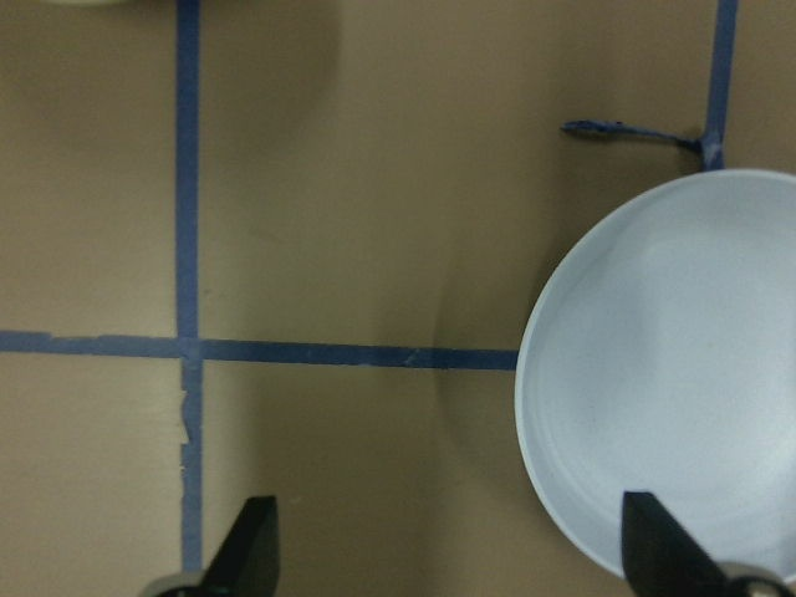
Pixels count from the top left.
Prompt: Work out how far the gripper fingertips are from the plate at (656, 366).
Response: 170 mm

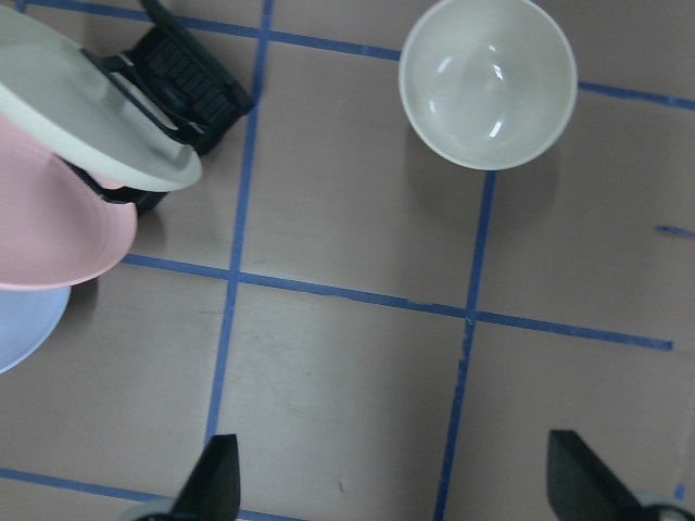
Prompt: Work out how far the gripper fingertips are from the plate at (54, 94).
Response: 355 mm

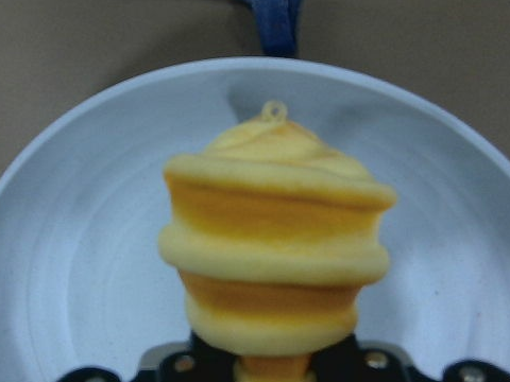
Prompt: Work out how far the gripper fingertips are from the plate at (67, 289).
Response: 76 mm

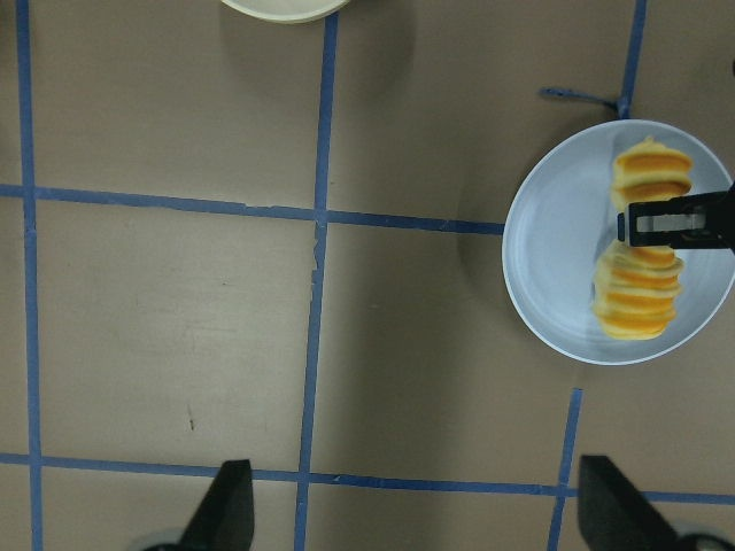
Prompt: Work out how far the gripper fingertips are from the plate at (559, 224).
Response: 345 mm

